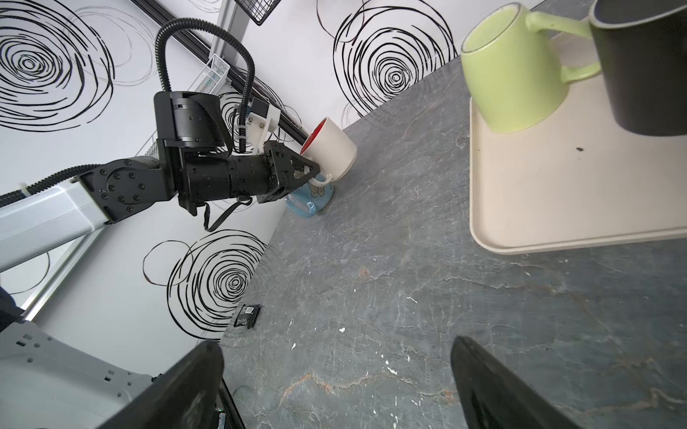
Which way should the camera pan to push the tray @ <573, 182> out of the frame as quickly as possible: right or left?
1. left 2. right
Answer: 1
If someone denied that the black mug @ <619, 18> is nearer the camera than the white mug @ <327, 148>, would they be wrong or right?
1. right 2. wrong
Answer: 2
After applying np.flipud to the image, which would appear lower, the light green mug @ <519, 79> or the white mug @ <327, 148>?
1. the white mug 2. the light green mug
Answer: 2
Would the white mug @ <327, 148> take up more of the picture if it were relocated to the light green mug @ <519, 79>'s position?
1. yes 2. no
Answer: 1
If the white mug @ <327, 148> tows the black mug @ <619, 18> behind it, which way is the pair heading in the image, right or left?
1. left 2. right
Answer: 1
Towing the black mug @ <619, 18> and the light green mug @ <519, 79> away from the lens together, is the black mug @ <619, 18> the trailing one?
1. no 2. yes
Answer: 2
